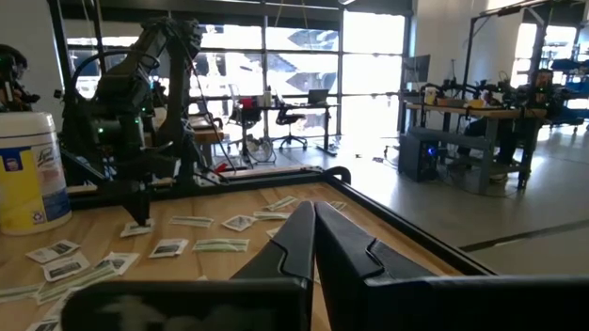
Of the two, the surface at (357, 266) and the surface at (309, 102), which one is farther back?

the surface at (309, 102)

Of the two, the surface at (149, 69) and the surface at (514, 91), which one is farther back?

the surface at (514, 91)

Of the two, the surface at (128, 106) and the surface at (419, 183), which one is farther back?

the surface at (419, 183)

